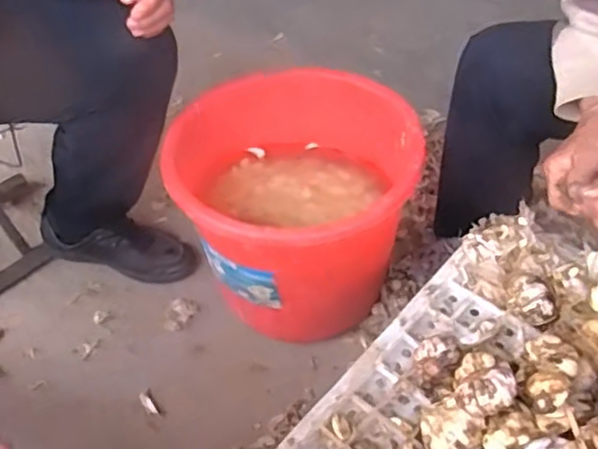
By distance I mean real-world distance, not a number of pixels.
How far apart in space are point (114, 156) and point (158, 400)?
0.361 metres

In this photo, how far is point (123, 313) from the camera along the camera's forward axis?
105.0cm

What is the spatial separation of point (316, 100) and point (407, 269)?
1.010ft

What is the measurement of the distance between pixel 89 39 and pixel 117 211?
0.328 m

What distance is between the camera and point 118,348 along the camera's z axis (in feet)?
3.318

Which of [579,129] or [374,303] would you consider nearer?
[579,129]

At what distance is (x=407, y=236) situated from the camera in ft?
3.602

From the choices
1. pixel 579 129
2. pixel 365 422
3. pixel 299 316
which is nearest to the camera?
pixel 365 422

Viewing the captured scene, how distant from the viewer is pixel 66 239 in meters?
1.062

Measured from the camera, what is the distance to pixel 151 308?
105.6 centimetres

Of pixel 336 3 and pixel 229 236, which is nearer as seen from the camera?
pixel 229 236

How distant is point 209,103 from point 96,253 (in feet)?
1.014

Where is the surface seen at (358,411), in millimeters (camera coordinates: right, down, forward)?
(55, 171, 605)

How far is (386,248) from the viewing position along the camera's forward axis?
35.86 inches

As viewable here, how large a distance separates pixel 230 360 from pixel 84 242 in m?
0.302

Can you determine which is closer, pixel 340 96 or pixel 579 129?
pixel 579 129

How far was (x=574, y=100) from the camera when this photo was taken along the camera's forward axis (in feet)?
2.363

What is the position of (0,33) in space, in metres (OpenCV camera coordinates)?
(-0.366, -0.235, 0.784)

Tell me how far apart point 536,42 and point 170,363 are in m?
0.687

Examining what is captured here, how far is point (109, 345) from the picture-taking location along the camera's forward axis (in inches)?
40.01

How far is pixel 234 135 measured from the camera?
3.402ft

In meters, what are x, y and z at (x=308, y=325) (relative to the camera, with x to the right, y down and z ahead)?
(0.015, 0.149, 0.968)

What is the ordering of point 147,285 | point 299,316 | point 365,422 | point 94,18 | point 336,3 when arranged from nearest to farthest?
point 365,422
point 94,18
point 299,316
point 147,285
point 336,3
